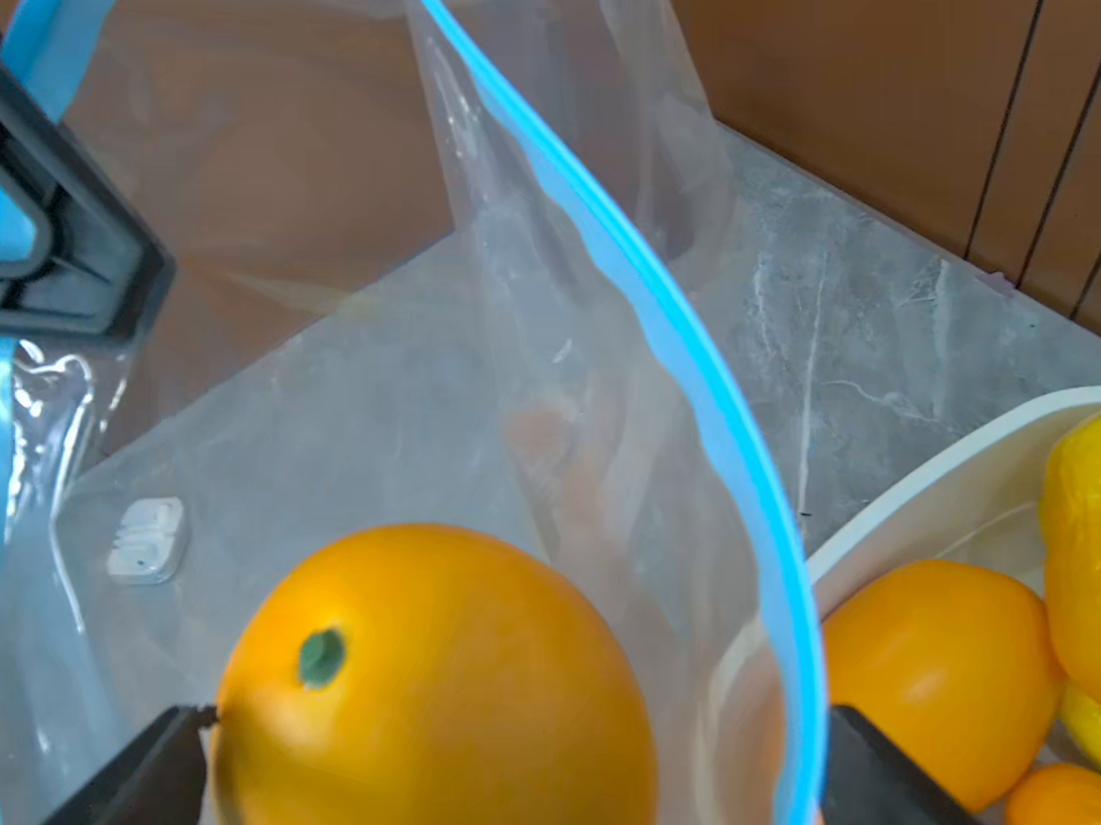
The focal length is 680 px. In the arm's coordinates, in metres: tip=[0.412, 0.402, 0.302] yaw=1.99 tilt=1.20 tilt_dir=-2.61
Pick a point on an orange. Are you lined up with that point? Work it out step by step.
Orange: pixel (432, 750)
Going straight down, the gripper lands at: (513, 742)
Gap right in the image: about -0.007 m
Gap up in the image: about -0.003 m
Image right, in the arm's axes = (cos(yaw), sin(yaw)) = (cos(1.99), sin(1.99)) = (-0.407, 0.913)
Image up, in the arm's axes = (-sin(yaw), cos(yaw)) = (-0.913, -0.407)
Move = gap right * image right + gap up * image up = -0.007 * (-0.407, 0.913) + (-0.003) * (-0.913, -0.407) = (0.006, -0.005) m
New position = tip + move = (0.412, 0.402) + (0.006, -0.005) = (0.418, 0.397) m
Length of the move = sqrt(0.006^2 + (-0.005)^2) = 0.008 m
Lined up (within 0.02 m)? 0.008 < 0.02, so yes
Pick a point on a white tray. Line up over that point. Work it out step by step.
White tray: pixel (1027, 437)
Going straight down, the gripper lands at: (513, 742)
Gap right in the image: about 0.184 m
Gap up in the image: about 0.151 m
Image right, in the arm's axes = (cos(yaw), sin(yaw)) = (cos(1.99), sin(1.99)) = (-0.407, 0.913)
Image up, in the arm's axes = (-sin(yaw), cos(yaw)) = (-0.913, -0.407)
Move = gap right * image right + gap up * image up = 0.184 * (-0.407, 0.913) + 0.151 * (-0.913, -0.407) = (-0.213, 0.107) m
New position = tip + move = (0.412, 0.402) + (-0.213, 0.107) = (0.199, 0.509) m
Length of the move = sqrt((-0.213)^2 + 0.107^2) = 0.238 m
Lined up before moving (within 0.02 m)? 0.238 >= 0.02, so no
